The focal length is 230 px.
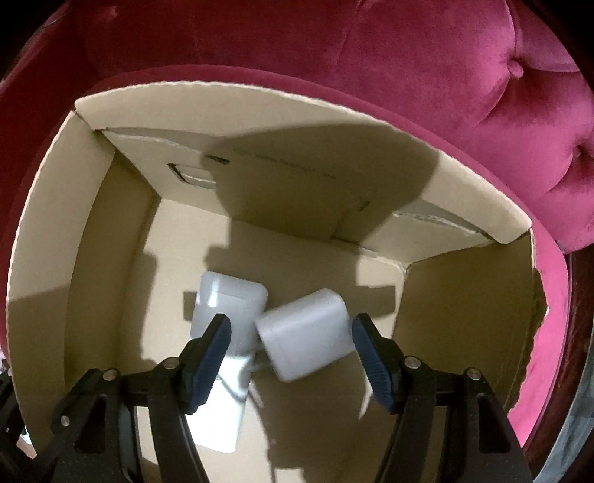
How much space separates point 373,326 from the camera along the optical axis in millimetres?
101

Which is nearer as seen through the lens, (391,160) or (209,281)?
(391,160)

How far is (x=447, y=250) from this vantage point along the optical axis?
0.11 m

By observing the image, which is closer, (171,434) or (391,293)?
(171,434)

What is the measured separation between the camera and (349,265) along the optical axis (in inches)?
6.36

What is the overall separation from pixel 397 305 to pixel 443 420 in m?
0.10

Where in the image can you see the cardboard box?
(85,230)

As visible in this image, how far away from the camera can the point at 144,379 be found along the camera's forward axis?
6.5 centimetres

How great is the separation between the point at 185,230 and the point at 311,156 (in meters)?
0.12

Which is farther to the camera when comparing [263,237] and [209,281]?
[263,237]

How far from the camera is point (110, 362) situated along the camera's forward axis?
12.4cm

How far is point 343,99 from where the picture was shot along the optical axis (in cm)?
20.5

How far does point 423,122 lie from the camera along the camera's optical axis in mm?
208

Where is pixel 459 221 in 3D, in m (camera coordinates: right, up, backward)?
(0.069, 0.015, -0.076)

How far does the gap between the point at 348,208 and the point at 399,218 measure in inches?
0.96

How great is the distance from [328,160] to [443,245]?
3.26 inches

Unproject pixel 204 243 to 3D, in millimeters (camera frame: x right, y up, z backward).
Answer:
(-64, 10, -156)

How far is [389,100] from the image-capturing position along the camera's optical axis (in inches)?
7.92
